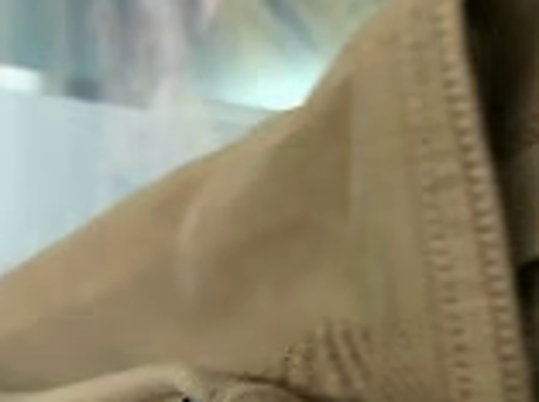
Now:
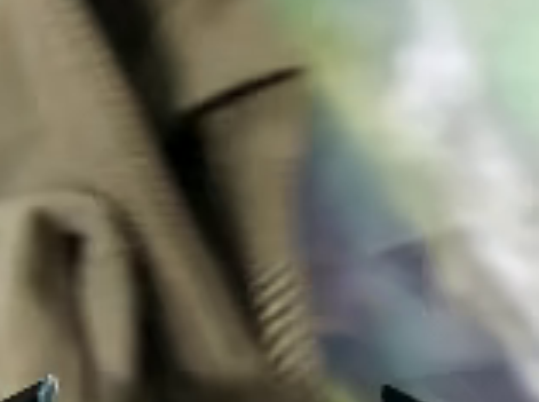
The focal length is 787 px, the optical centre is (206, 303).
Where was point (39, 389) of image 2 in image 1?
on the gripper
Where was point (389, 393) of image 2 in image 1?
on the gripper
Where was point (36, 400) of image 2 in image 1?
on the gripper
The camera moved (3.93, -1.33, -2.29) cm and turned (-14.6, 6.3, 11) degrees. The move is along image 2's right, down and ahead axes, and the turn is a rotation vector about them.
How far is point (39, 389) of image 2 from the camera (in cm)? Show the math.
Match in image 1: it moves with the camera, so can't triangulate
Depth: about 16.0 cm
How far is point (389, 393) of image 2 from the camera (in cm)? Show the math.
Match in image 1: it moves with the camera, so can't triangulate
Depth: about 16.5 cm
